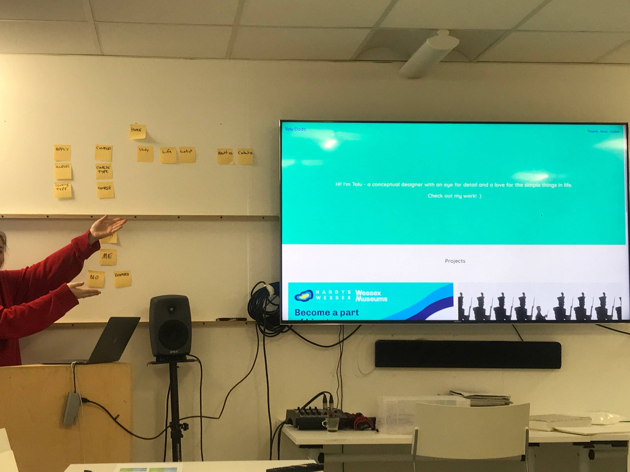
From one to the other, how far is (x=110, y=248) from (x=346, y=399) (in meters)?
1.59

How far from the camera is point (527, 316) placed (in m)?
3.65

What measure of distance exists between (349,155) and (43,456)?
7.18ft

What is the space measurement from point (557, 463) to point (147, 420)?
237 centimetres

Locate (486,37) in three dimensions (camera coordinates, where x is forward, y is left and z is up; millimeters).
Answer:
(3583, -941, 1091)

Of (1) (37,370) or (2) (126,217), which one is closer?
(1) (37,370)

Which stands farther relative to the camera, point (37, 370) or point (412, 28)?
point (412, 28)

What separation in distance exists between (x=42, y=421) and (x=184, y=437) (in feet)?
2.93

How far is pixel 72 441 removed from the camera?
2889 millimetres

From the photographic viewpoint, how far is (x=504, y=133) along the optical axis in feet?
12.3

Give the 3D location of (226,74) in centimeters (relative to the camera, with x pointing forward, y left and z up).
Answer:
(375, 52, 95)

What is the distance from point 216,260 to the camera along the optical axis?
143 inches

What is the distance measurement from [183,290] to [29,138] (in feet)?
3.99

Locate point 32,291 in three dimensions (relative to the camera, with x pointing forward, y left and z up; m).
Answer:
(3.38, 1.52, -0.30)

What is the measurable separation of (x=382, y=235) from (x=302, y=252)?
0.46 metres

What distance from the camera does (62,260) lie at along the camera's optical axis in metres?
3.33

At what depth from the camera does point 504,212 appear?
369 cm

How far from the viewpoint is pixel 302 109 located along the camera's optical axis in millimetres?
3789

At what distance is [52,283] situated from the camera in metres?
3.37

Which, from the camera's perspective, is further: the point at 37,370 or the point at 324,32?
the point at 324,32

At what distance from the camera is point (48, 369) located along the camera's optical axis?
2.90 m
